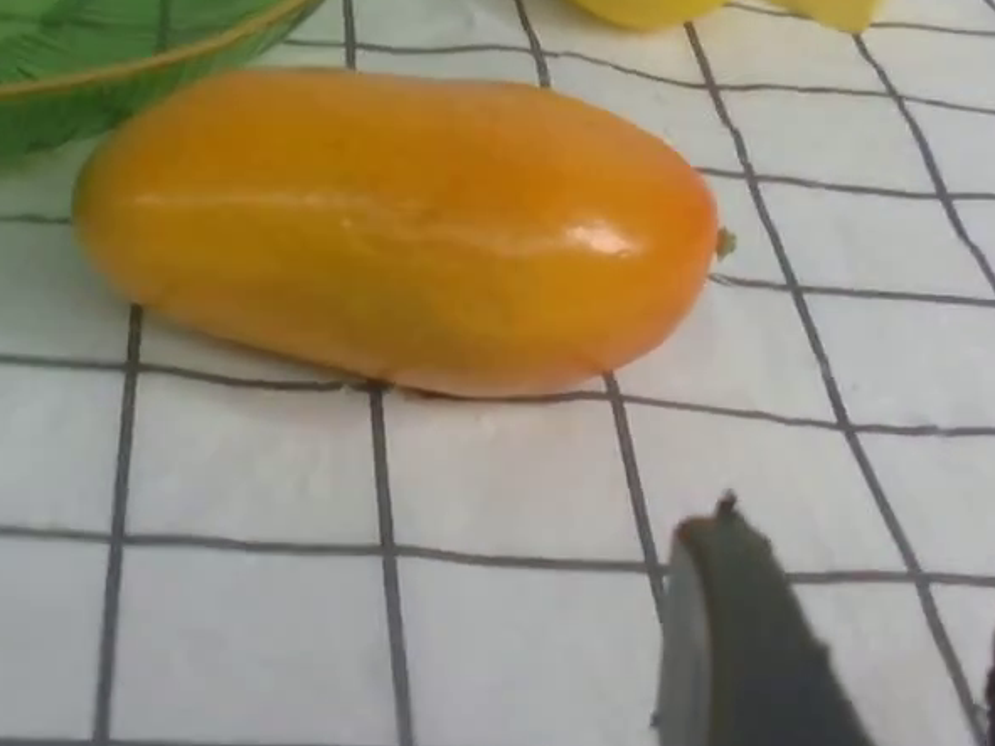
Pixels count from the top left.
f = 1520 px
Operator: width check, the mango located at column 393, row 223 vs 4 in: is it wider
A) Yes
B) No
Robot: B
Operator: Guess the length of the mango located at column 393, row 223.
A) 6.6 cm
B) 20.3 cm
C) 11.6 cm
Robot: C
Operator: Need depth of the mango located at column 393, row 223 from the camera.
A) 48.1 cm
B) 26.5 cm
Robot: B
